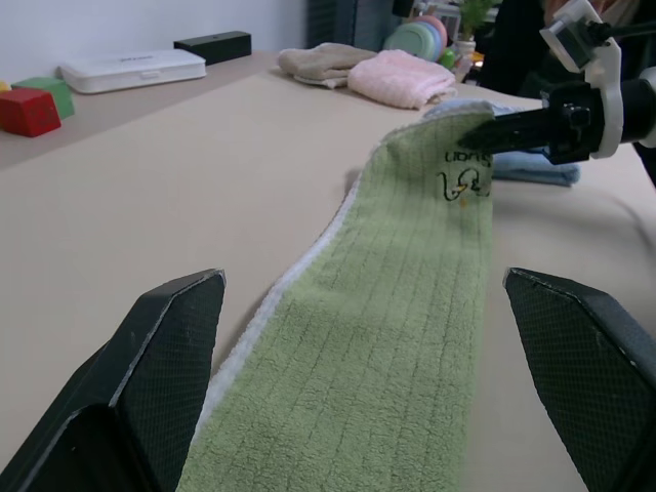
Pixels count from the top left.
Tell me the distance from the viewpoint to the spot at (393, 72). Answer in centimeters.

It's 62.5 centimeters away.

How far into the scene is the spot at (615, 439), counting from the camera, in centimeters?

The depth is 6.3 centimeters.

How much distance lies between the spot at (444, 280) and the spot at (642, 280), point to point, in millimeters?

They're about 161 millimeters apart.

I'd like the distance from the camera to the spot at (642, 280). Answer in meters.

The depth is 0.299 meters.

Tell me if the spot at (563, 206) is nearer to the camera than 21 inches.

Yep.

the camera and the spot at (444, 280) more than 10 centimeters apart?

Yep.

